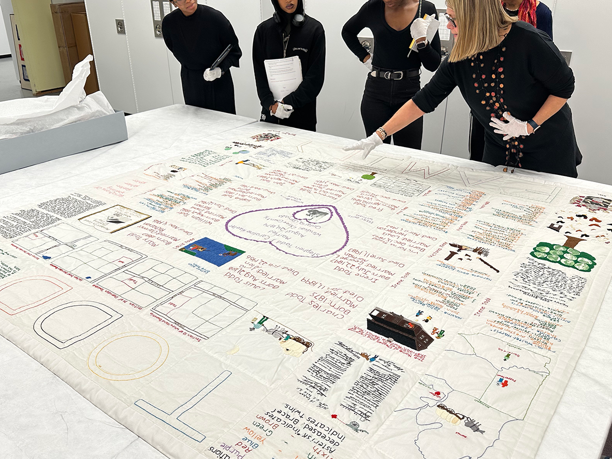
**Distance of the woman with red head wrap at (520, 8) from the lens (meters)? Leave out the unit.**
3.30

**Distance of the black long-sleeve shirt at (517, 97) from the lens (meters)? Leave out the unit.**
2.66

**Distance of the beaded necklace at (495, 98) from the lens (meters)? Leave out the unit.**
2.70

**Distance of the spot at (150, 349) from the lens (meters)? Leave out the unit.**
1.83

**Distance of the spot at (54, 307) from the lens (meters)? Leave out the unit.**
1.97

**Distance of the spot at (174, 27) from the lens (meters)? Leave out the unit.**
3.84

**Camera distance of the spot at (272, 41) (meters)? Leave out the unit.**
3.59

